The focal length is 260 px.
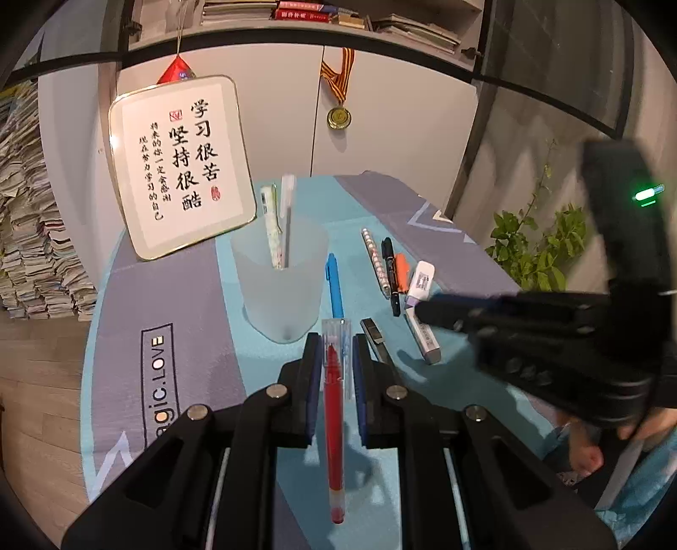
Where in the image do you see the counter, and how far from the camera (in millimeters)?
(127, 296), 233 millimeters

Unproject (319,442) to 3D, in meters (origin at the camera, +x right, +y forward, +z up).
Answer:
(-0.016, 0.168, -0.127)

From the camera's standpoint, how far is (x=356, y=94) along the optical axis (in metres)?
0.551

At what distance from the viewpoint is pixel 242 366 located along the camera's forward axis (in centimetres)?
20.8

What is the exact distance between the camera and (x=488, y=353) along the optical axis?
0.284 feet

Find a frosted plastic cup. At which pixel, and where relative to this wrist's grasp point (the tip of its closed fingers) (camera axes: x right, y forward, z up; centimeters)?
(279, 283), offset (-4.1, 4.6, 3.0)

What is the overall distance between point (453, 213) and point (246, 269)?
3.257 feet

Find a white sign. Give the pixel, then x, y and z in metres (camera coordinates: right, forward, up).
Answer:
[182,165], at (-0.209, 0.277, 0.148)

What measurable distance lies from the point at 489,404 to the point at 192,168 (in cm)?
44.6

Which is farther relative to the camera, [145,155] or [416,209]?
[416,209]

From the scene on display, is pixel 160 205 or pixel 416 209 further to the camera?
pixel 416 209

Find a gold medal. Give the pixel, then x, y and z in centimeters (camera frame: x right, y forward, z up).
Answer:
[339, 117], at (-0.1, 57.3, 40.5)

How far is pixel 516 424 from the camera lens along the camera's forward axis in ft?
0.596

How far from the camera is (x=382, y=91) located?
0.559 meters

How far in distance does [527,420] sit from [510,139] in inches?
33.71

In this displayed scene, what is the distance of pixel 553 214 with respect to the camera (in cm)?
54.7

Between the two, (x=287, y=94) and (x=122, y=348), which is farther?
(x=287, y=94)

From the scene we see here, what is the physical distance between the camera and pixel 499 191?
0.762m

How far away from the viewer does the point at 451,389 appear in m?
0.212

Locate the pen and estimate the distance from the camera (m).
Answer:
(333, 406), 0.112 m

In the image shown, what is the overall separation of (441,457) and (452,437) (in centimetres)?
1.7

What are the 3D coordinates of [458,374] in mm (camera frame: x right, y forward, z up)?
(118, 224, -97)
